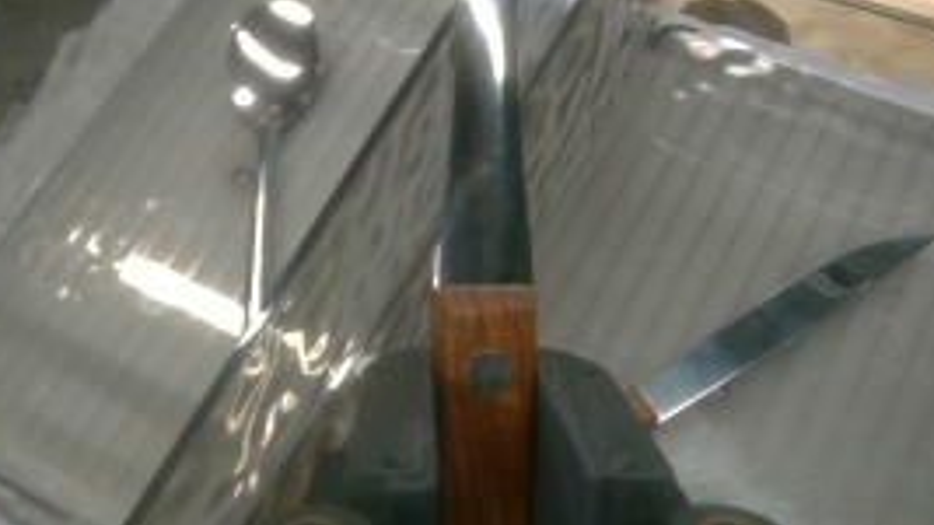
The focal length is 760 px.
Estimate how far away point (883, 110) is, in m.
0.27
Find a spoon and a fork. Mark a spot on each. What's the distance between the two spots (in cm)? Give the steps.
Spoon: pixel (271, 50), depth ≈ 27.7 cm
Fork: pixel (480, 446), depth ≈ 8.7 cm
Gap across the image ≈ 13.6 cm
Depth gap = 27.7 - 8.7 = 19.0 cm
Distance = √(gap across the image² + depth gap²) = √(13.6² + 19.0²) = 23.4 cm
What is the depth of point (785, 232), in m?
0.26
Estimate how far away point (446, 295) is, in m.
0.09
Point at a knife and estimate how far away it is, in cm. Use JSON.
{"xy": [774, 334], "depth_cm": 23.9}
